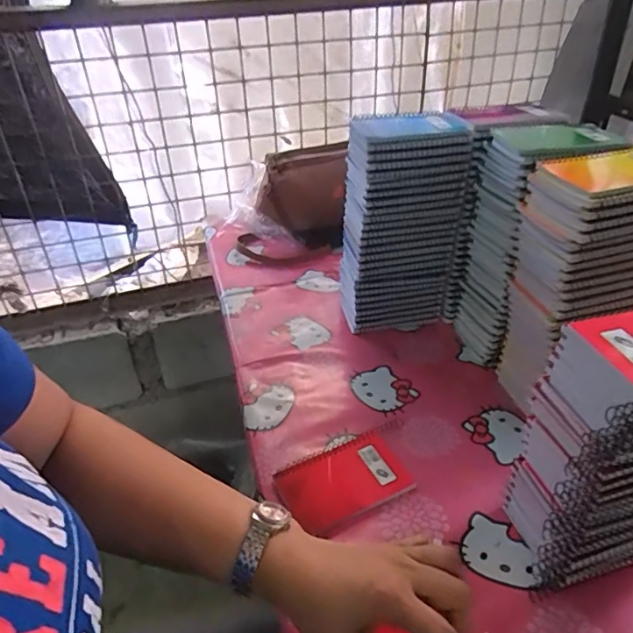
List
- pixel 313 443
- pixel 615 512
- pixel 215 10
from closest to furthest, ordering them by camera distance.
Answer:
pixel 615 512
pixel 313 443
pixel 215 10

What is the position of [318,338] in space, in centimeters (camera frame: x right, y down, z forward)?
(0.3, 3.3, 76.1)

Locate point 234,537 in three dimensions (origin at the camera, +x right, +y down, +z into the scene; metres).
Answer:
(-0.058, 0.157, 0.369)

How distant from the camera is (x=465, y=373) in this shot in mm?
693

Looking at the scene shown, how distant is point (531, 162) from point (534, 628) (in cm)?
44.2

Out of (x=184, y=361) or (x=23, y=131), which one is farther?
(x=184, y=361)

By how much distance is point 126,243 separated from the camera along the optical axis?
43.09 inches

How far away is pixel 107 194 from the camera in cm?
104.0

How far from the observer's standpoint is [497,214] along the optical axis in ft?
2.004

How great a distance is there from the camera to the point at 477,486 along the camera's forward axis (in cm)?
54.8

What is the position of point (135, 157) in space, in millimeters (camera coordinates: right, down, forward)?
(-354, -311, 1018)

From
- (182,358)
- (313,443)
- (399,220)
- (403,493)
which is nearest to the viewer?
(403,493)

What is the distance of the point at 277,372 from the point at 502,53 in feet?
2.956

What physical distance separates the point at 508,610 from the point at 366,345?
38.0 cm

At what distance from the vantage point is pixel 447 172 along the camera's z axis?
64.6cm

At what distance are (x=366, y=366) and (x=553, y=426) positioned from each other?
0.315m

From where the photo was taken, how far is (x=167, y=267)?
1170 mm

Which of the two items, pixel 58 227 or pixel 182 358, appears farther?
pixel 182 358

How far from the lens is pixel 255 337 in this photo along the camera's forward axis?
77.1cm

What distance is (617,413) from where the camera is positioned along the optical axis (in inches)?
12.65

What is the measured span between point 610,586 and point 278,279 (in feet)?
2.066

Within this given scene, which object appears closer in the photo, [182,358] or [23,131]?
[23,131]

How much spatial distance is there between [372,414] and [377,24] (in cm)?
78.1
